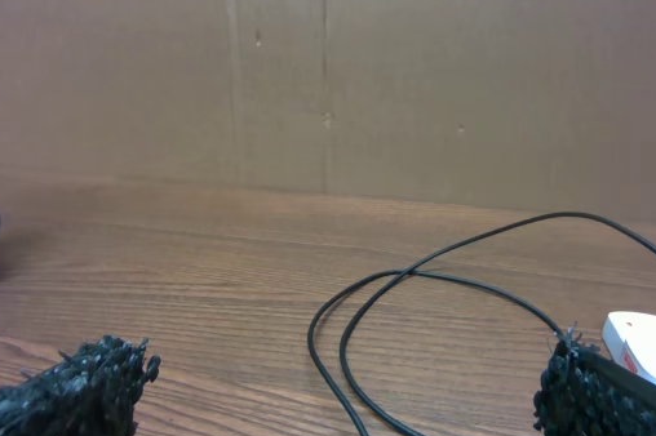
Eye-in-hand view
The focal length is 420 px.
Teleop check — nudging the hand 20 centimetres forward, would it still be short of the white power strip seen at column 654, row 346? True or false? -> False
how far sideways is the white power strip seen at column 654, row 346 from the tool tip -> Estimate: 21 centimetres right.
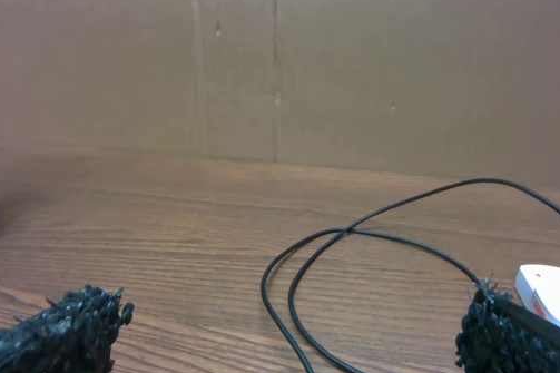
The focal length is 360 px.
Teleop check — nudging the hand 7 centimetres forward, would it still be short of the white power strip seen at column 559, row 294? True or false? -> True
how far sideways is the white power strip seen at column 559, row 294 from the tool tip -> Estimate: 21 centimetres right.
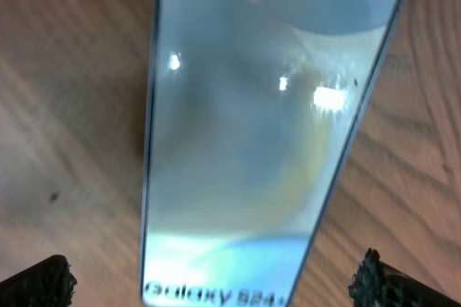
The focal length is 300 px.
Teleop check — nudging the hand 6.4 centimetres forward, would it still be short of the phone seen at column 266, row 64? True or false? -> False
